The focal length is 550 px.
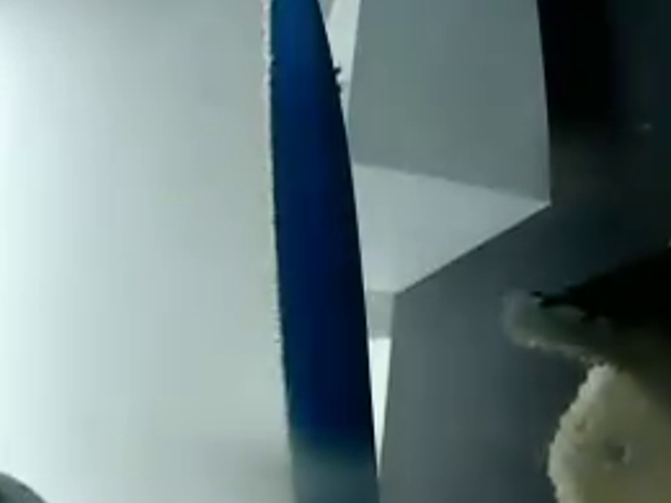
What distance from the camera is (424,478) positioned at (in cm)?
50.8

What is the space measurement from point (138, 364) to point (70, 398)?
9.20 inches

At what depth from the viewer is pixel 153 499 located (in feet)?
4.506

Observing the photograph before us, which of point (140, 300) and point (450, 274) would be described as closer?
point (450, 274)

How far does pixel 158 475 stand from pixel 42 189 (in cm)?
93.7

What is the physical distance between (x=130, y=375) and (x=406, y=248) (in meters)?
1.191

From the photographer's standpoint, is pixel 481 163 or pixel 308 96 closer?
pixel 308 96

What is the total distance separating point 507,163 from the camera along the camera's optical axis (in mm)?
348

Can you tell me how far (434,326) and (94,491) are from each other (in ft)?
4.243

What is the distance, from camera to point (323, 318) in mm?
76

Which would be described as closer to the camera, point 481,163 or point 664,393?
point 664,393

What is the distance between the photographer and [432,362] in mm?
538

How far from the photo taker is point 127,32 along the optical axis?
1629 mm

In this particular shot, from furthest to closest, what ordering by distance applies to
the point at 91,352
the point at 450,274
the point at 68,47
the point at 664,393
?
the point at 68,47, the point at 91,352, the point at 450,274, the point at 664,393

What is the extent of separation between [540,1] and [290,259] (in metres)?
0.408

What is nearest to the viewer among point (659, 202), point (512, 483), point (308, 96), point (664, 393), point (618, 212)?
point (664, 393)

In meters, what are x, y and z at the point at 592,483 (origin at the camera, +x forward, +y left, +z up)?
(0.120, -0.067, -0.057)

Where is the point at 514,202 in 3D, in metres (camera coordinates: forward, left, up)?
(0.356, -0.119, 0.037)

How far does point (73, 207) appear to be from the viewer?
151.3cm

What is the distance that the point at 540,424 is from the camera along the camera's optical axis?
313mm

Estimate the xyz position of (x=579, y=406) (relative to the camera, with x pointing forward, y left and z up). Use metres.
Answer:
(0.125, -0.062, -0.037)

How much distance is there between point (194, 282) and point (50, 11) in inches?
46.16

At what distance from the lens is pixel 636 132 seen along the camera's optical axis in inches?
10.22
